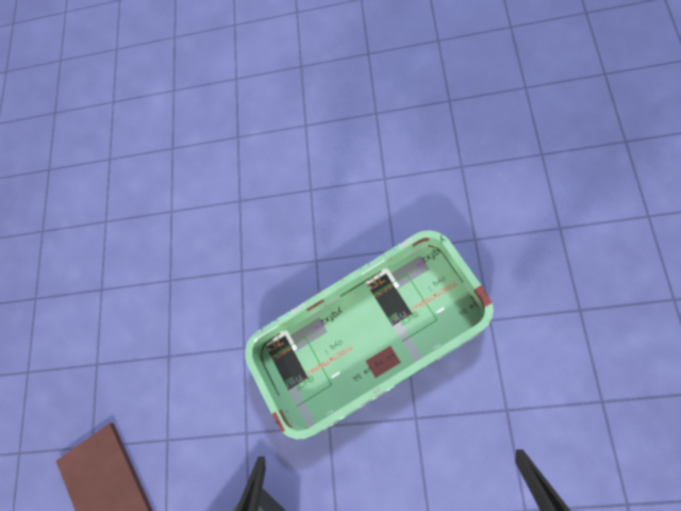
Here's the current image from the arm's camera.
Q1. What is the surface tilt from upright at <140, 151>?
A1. 90°.

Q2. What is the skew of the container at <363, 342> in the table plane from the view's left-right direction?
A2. 30°.

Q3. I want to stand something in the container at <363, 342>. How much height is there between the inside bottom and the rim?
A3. 1.6 cm.

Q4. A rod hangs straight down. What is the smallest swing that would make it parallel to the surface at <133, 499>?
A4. 90°.

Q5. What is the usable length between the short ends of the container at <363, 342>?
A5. 10.9 cm.

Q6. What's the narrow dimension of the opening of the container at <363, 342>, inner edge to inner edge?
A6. 4.9 cm.

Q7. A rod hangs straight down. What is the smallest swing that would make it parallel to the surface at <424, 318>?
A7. 90°.

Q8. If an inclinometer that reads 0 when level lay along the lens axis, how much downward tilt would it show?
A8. 71°.

